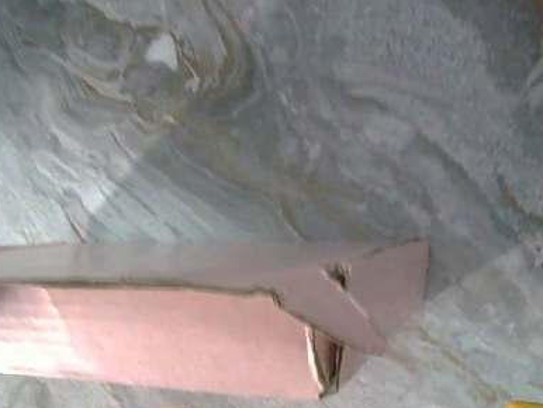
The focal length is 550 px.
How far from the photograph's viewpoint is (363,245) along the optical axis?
0.242 meters

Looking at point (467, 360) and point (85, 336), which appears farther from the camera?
point (467, 360)

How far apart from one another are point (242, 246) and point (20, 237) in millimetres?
163

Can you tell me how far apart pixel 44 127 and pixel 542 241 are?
0.282 m

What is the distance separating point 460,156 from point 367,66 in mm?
62

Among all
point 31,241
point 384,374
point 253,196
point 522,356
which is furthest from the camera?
point 31,241

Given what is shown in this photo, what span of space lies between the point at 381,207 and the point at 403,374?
0.078m

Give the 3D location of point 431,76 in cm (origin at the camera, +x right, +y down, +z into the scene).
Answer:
(7.3, -5.8, 24.6)

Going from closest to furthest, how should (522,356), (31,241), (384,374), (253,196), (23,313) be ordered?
(23,313) < (522,356) < (384,374) < (253,196) < (31,241)

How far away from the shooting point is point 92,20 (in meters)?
0.330

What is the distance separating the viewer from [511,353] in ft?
0.742

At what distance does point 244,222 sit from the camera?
0.932 feet

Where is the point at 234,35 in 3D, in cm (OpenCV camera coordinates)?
(-1.8, -8.6, 29.0)

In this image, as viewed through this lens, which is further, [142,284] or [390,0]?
[390,0]

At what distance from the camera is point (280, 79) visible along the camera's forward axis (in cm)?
27.8

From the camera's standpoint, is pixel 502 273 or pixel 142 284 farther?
pixel 502 273

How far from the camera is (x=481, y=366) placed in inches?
9.10

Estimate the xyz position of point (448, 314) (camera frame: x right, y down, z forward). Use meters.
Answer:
(0.080, 0.050, 0.239)

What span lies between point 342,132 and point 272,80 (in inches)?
1.83

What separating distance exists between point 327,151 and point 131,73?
124 mm

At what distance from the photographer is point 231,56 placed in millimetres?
291

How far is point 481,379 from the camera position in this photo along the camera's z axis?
23.1 cm

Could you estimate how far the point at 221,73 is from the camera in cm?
29.3
